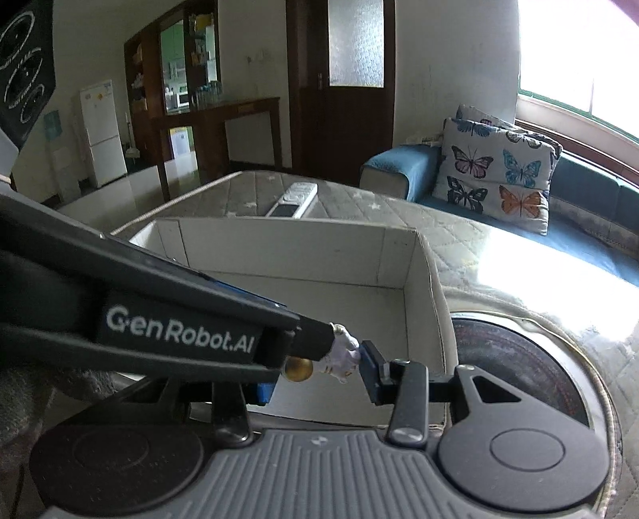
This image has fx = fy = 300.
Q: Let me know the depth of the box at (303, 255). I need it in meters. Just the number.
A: 0.285
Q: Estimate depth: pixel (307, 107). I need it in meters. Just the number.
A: 2.152
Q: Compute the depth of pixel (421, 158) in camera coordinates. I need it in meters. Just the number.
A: 1.263
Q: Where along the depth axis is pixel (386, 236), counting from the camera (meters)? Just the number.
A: 0.257
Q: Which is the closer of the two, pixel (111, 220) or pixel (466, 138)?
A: pixel (466, 138)
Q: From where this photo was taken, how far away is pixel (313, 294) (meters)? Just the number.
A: 0.293
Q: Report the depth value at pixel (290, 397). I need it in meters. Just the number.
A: 0.205
